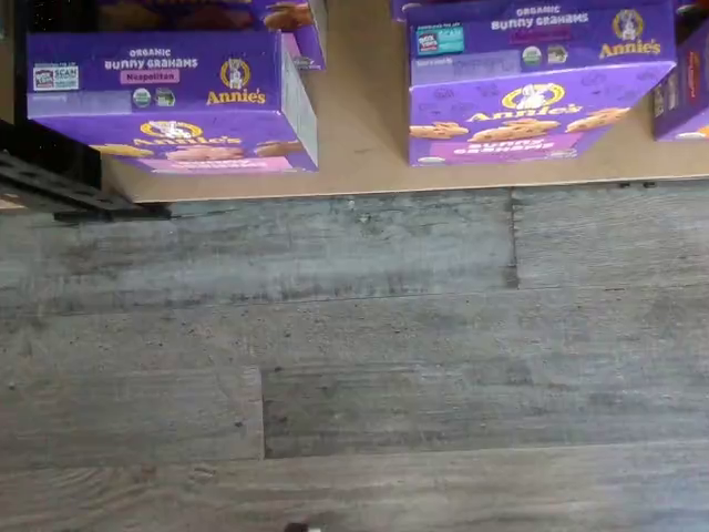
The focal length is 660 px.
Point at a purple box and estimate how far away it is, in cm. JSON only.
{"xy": [517, 80], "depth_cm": 35.5}
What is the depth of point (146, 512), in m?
0.618
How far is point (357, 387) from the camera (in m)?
0.612
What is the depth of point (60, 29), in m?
0.518
